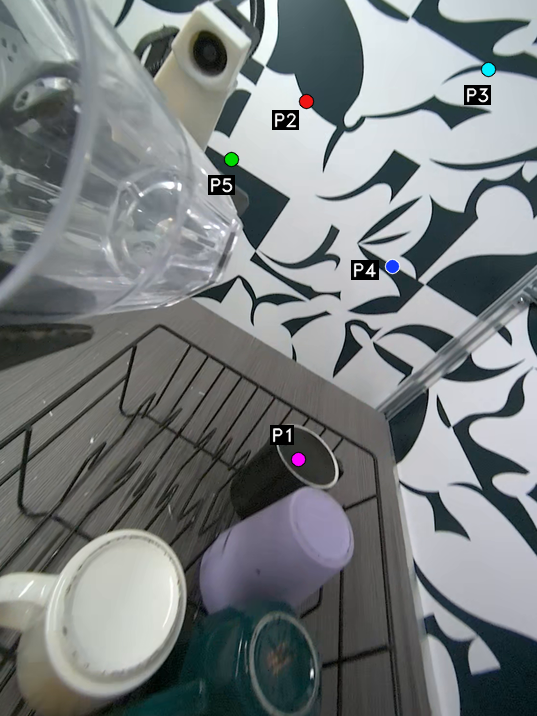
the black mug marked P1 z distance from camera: 37.8 centimetres
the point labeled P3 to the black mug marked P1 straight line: 68.6 centimetres
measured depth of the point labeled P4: 68.9 centimetres
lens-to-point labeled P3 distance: 49.3 centimetres
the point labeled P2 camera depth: 55.8 centimetres
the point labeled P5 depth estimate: 63.2 centimetres
